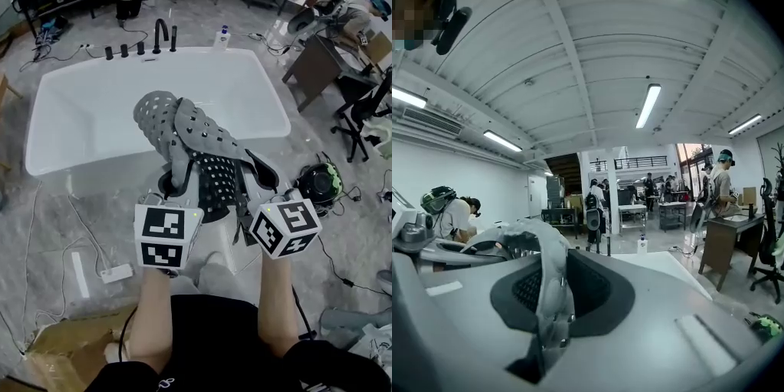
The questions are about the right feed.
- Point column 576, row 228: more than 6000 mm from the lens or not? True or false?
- false
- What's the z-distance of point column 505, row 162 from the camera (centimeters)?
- approx. 311.2 cm
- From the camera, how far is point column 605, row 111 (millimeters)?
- approx. 2056 mm
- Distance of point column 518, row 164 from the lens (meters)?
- approx. 3.586 m
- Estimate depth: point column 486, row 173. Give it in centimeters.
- approx. 266.0 cm
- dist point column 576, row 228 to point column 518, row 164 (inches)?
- approx. 118.4 in
